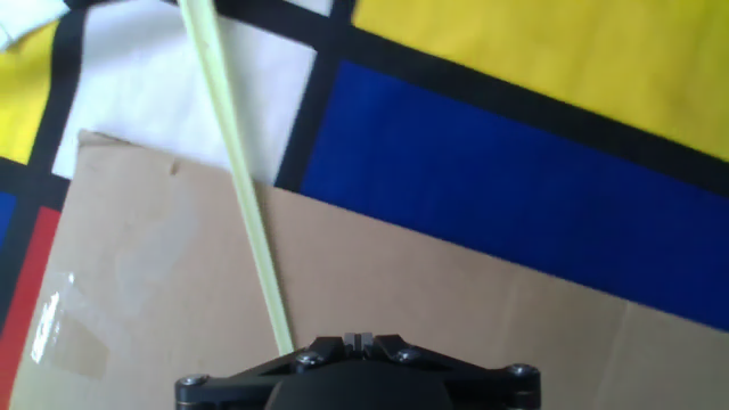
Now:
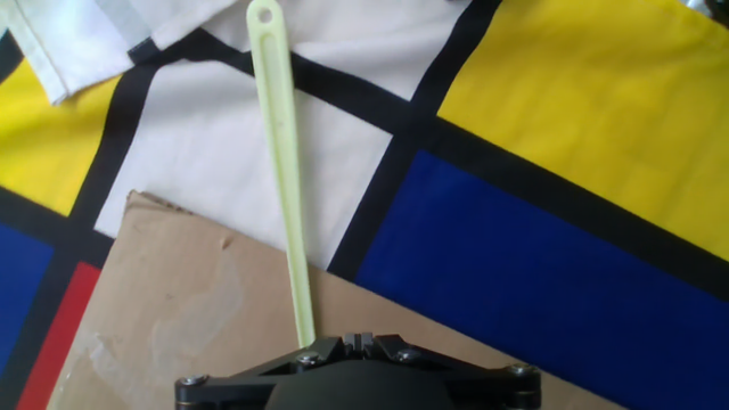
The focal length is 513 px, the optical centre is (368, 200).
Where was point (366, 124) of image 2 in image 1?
[289, 42]
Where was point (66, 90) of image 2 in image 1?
[9, 38]
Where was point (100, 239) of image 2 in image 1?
[58, 182]
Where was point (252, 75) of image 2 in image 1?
[176, 4]
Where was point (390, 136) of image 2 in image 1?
[314, 51]
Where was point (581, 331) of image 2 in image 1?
[515, 212]
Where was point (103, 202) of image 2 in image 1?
[57, 146]
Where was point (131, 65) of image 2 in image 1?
[67, 9]
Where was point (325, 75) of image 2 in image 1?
[245, 0]
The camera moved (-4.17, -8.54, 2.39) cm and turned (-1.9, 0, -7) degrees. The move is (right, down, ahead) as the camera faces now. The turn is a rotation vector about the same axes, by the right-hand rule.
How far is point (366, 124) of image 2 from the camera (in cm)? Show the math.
In image 1: (289, 42)
Lens distortion: small
Without the rotation = (289, 42) rotated by (1.9, 0, 7) degrees = (309, 15)
Parallax in y = 15 − 124 = -109 px
Pixels from centre = 15 − 200 = -185 px
Depth = (focal length × move down − pixels from centre × move ahead) / parallax = (513 × (-8.54) − (-185) × 2.39) / (-109) = (-4381.02 − (-442.15)) / (-109) = -3938.87 / (-109) = 36.1 cm
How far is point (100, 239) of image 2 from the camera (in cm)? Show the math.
In image 1: (58, 182)
Lens distortion: small
Without the rotation = (58, 182) rotated by (1.9, 0, 7) degrees = (63, 127)
Parallax in y = 127 − 239 = -112 px
Pixels from centre = 127 − 200 = -73 px
Depth = (focal length × move down − pixels from centre × move ahead) / parallax = (513 × (-8.54) − (-73) × 2.39) / (-112) = (-4381.02 − (-174.47)) / (-112) = -4206.55 / (-112) = 37.6 cm
